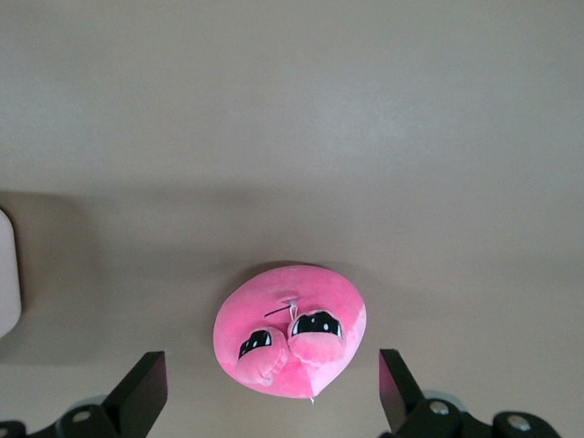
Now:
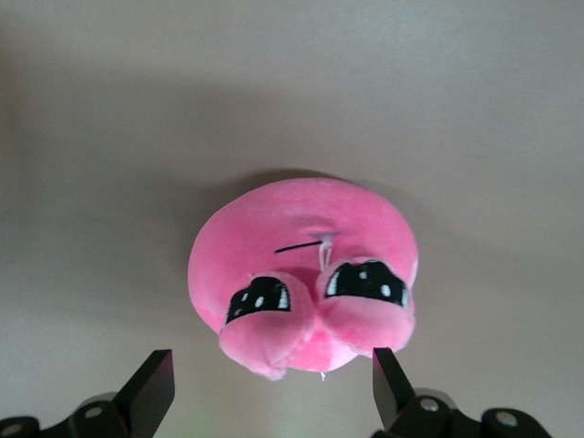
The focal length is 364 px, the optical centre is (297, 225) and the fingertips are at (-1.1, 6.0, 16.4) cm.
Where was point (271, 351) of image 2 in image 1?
[262, 368]
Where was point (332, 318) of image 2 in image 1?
[296, 347]
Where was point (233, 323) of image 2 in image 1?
[241, 359]
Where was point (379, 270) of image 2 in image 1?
[322, 316]
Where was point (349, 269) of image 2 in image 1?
[305, 318]
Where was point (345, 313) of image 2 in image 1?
[303, 342]
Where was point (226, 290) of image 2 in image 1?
[237, 345]
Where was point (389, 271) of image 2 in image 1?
[329, 316]
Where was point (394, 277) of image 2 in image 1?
[332, 318]
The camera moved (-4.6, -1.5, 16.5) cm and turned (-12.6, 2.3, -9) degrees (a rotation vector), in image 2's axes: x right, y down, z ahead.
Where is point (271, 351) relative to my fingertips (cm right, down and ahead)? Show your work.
Same point in image 1: (262, 368)
Lens distortion: small
Corrected for the turn = (262, 368) rotated by (12.6, -2.3, 9) degrees = (235, 275)
Shift in y = 275 − 351 = -76 px
Pixels from centre = 275 − 225 = 50 px
Depth = (focal length × move down − pixels from centre × move ahead) ÷ shift = (364 × (-1.5) − 50 × 16.5) ÷ (-76) = (-546 − 825) ÷ (-76) = -1371 ÷ (-76) = 18.0 cm
Right of the camera = (x − centre x) × depth ÷ focal length = (271 − 297) × 18.0 ÷ 364 = -1.3 cm
Down from the camera = (y − centre y) × depth ÷ focal length = (351 − 225) × 18.0 ÷ 364 = 6.2 cm
From the fingertips = (right, down, depth) − fingertips = (-1.3, 6.2, 18.0) − (-1.1, 6.0, 16.4) = (-0.2, 0.2, 1.6) cm
Between the fingers? no
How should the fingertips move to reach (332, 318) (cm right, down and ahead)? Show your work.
Same point in image 1: (296, 347)
Lens distortion: small
Corrected for the turn = (296, 347) rotated by (12.6, -2.3, 9) degrees = (270, 261)
Shift in x = 270 − 332 = -62 px
Pixels from centre = 270 − 297 = -27 px
Depth = (focal length × move right − pixels from centre × move ahead) ÷ shift = (364 × (-4.6) − (-27) × 16.5) ÷ (-62) = (-1674.4 − (-445.5)) ÷ (-62) = -1228.9 ÷ (-62) = 19.8 cm
Right of the camera = (x − centre x) × depth ÷ focal length = (332 − 297) × 19.8 ÷ 364 = 1.9 cm
Down from the camera = (y − centre y) × depth ÷ focal length = (318 − 225) × 19.8 ÷ 364 = 5.1 cm
From the fingertips = (right, down, depth) − fingertips = (1.9, 5.1, 19.8) − (-1.1, 6.0, 16.4) = (3.0, -0.9, 3.4) cm
Between the fingers? no
